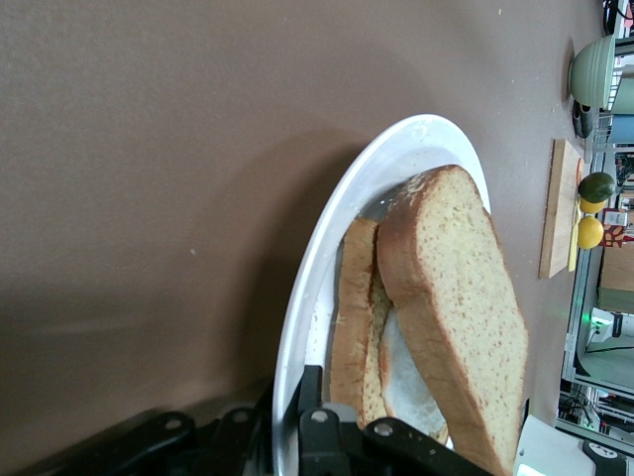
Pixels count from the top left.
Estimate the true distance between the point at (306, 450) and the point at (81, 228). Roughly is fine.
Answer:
Around 3 inches
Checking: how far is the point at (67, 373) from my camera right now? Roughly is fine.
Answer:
Around 4 inches
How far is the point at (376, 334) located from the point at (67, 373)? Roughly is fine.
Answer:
Around 5 inches
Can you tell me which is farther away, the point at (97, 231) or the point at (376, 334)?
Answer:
The point at (376, 334)
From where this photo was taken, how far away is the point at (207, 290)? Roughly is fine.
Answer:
Around 5 inches
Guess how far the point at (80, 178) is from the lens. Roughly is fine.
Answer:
Around 4 inches
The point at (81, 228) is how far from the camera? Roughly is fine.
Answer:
Around 4 inches
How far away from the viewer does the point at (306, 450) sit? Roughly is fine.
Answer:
Around 4 inches
